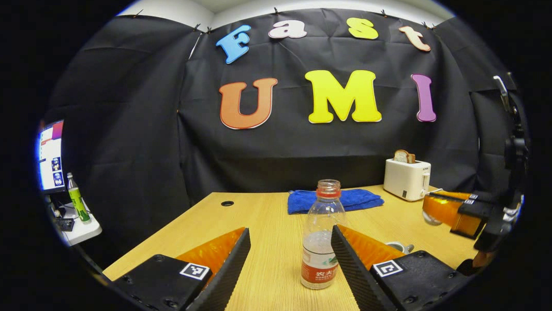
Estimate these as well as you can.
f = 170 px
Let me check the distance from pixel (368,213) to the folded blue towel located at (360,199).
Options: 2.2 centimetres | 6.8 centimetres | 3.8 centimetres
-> 6.8 centimetres
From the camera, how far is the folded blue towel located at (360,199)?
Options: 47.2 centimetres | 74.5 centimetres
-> 47.2 centimetres
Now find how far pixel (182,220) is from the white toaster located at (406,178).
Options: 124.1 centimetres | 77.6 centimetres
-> 77.6 centimetres
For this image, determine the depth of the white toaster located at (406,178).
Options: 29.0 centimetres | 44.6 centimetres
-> 44.6 centimetres
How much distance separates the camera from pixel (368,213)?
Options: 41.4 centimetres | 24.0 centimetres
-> 41.4 centimetres
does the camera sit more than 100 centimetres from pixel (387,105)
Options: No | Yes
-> No
